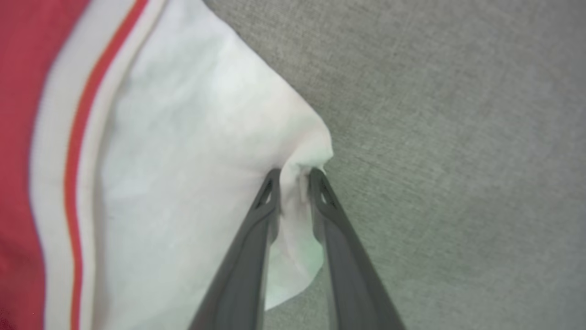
Operator: What's the camera's distance to point (128, 65)?
Robot: Point (128, 65) sits about 3.0 inches away.
Operator: Depth estimate for point (372, 225), please.
Robot: The depth is 3.9 inches.
Operator: What's the distance to point (235, 117) from the camera position?
Robot: Approximately 3.2 inches.
